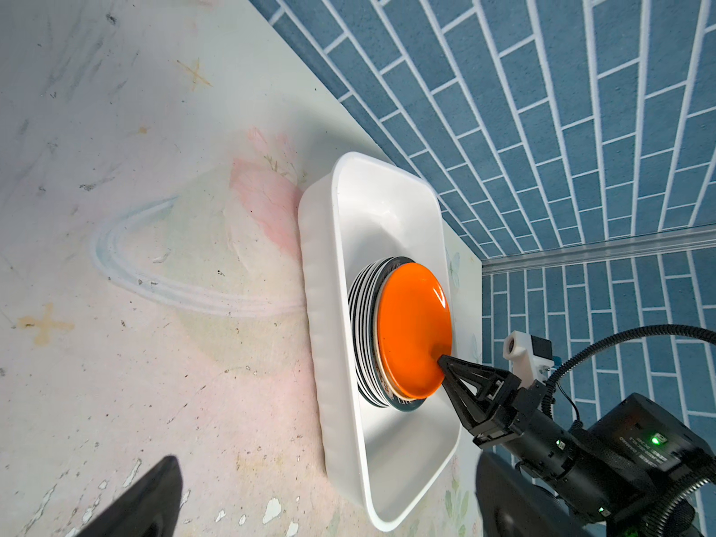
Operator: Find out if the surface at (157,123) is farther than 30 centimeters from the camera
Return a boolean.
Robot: False
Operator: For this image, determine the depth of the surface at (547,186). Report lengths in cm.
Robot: 59.7
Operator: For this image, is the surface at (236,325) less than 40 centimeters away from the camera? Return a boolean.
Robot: True
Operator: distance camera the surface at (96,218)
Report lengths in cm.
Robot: 18.7
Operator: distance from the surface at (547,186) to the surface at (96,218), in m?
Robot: 0.665
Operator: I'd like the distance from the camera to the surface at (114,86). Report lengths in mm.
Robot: 209
